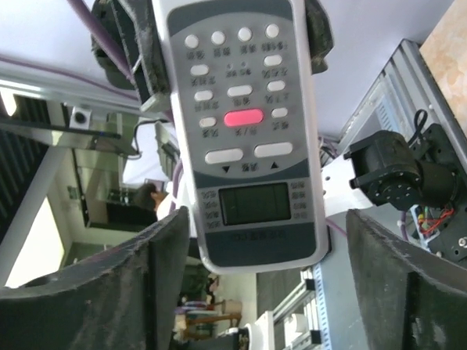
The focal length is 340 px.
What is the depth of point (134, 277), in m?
0.09
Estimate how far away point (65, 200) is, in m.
4.22
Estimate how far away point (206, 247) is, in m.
0.14
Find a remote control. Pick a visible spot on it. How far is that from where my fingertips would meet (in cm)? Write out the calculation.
Where the fingertips would meet: pixel (268, 214), depth ≈ 14.9 cm
Remote control: pixel (231, 24), depth ≈ 11.8 cm
Ahead = object depth - fingertip depth = 11.8 - 14.9 = -3.1 cm
Right of the fingertips ≈ -1.2 cm
Down from the fingertips ≈ -7.1 cm
Total distance = sqrt(ahead^2 + right^2 + down^2) = sqrt((-3.1)^2 + (-1.2)^2 + (-7.1)^2) = 7.8 cm
